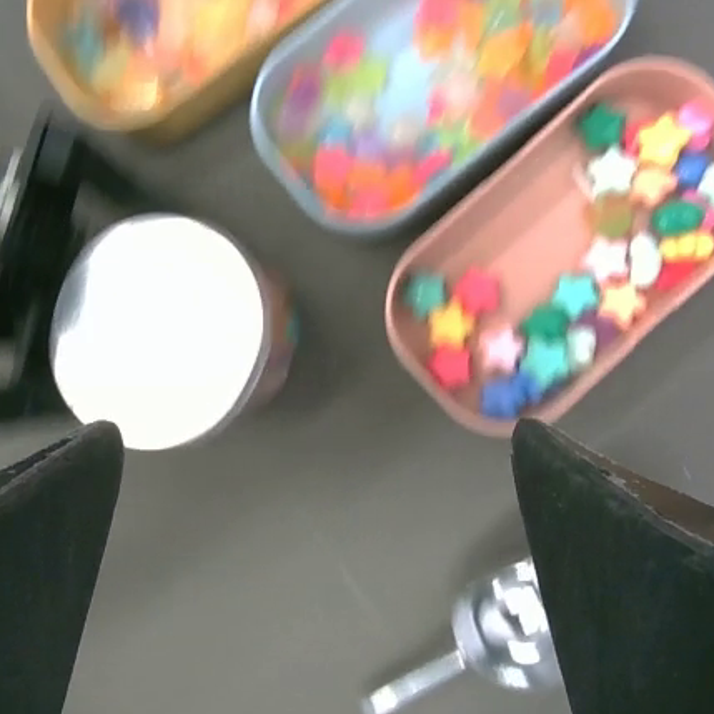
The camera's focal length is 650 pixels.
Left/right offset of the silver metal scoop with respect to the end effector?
From here, 8.4 cm to the right.
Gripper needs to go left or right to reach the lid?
Left, that's it.
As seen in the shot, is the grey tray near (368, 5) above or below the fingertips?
In the shot, the grey tray near (368, 5) is above the fingertips.
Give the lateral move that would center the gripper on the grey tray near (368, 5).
2.3 cm to the right, roughly.
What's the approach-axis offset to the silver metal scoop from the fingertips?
The silver metal scoop: 1.5 cm.
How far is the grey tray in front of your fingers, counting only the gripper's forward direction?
Something like 26.3 cm.
